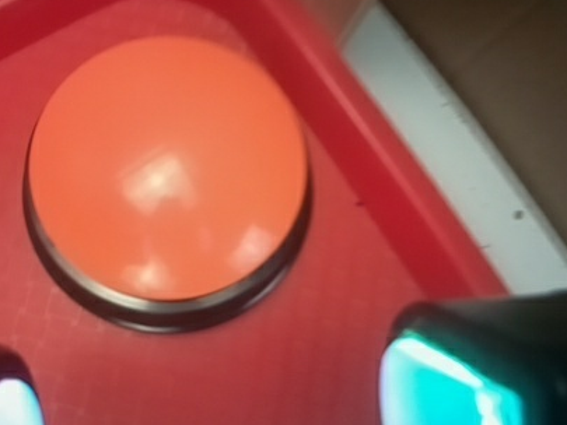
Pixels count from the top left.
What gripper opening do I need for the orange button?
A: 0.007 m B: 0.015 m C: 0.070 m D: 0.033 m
C
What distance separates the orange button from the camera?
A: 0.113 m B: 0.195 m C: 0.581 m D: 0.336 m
A
